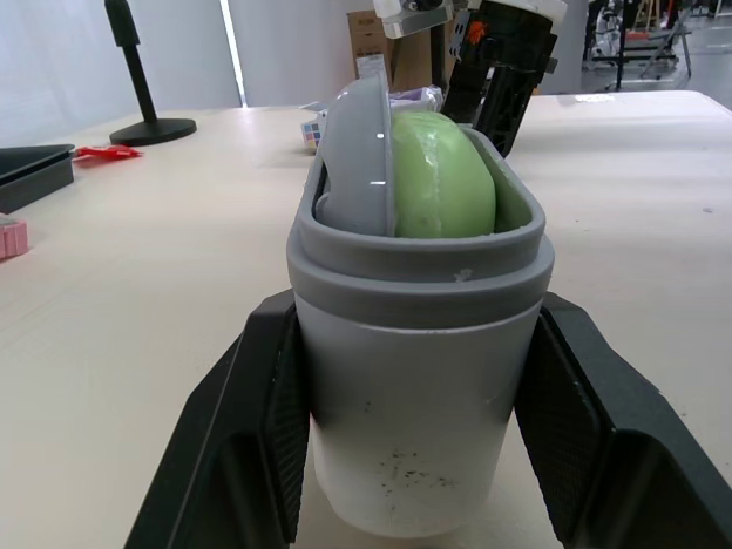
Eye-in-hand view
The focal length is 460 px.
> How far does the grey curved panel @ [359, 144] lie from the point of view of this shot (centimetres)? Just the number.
7.0
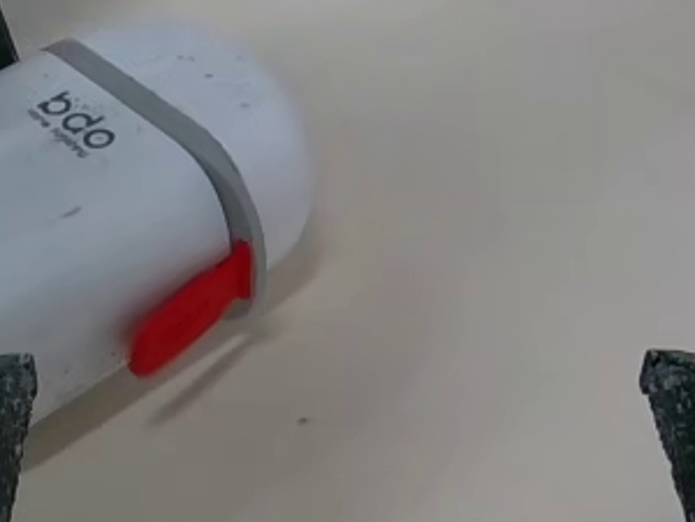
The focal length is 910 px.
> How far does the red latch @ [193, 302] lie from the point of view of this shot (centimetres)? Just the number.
16.0
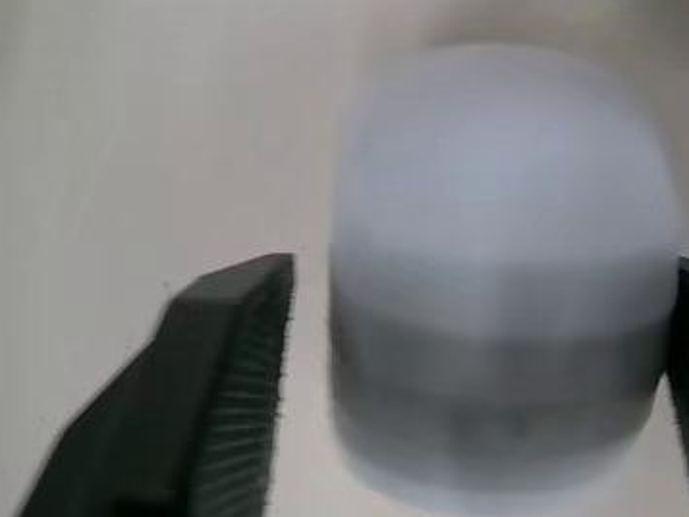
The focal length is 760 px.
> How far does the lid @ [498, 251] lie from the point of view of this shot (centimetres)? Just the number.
7.8
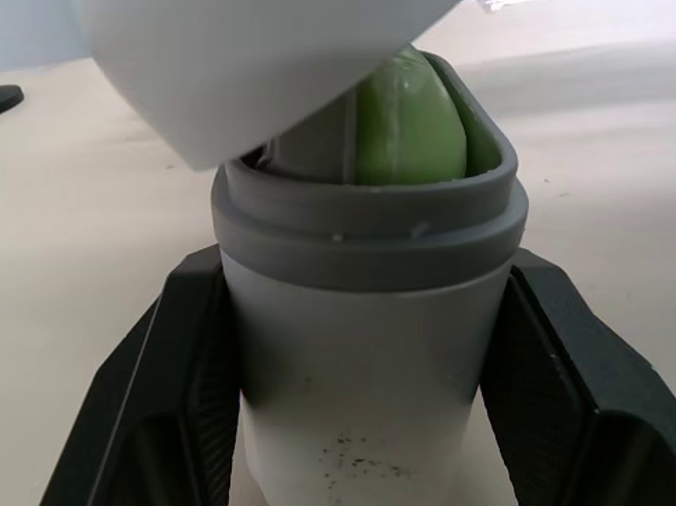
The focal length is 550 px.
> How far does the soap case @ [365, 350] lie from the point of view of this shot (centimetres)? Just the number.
7.0
